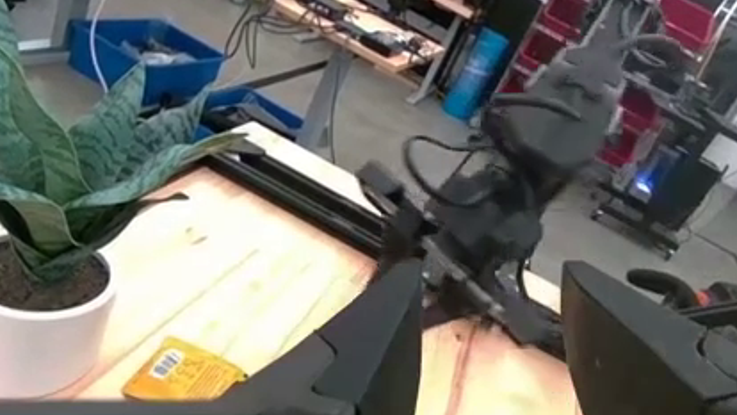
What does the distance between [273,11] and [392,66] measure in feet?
1.470

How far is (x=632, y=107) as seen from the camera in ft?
12.521

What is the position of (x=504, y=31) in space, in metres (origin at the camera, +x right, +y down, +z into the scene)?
(1.034, -1.333, 4.224)

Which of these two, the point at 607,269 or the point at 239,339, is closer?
the point at 239,339

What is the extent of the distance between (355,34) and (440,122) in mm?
2365

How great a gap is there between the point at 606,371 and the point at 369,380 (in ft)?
0.125

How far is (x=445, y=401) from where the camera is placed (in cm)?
55.9

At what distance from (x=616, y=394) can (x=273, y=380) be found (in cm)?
4.7

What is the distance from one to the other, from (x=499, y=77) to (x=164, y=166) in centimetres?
405.0

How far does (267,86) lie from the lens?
341.8cm

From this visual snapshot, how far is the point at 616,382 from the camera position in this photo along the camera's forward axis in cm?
7.7

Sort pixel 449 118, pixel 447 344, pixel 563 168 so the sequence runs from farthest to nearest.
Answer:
1. pixel 449 118
2. pixel 447 344
3. pixel 563 168

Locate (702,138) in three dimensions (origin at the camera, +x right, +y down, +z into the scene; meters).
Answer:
(2.207, -0.458, 3.543)

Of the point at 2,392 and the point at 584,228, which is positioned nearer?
the point at 2,392

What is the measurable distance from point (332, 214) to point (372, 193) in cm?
31.4

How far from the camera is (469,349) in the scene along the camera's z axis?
641mm

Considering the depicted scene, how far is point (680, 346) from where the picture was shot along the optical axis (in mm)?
67

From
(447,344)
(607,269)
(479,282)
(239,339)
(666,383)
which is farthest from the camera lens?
(607,269)

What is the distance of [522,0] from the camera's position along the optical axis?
162.66 inches

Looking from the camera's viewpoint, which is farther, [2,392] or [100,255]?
[100,255]

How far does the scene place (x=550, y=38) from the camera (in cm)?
396.2

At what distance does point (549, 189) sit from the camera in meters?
0.415

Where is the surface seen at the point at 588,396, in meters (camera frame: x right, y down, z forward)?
(0.035, 0.030, 0.088)
